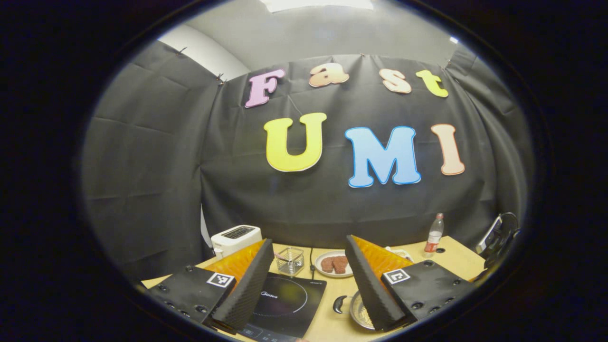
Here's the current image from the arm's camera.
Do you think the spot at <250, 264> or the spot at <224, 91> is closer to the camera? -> spot at <250, 264>
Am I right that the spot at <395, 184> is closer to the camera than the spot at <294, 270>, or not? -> no
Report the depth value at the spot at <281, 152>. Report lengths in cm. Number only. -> 76.9
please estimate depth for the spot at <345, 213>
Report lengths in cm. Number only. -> 68.1
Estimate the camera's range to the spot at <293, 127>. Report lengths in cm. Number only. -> 77.8
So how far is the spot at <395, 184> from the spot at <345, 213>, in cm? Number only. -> 29.4
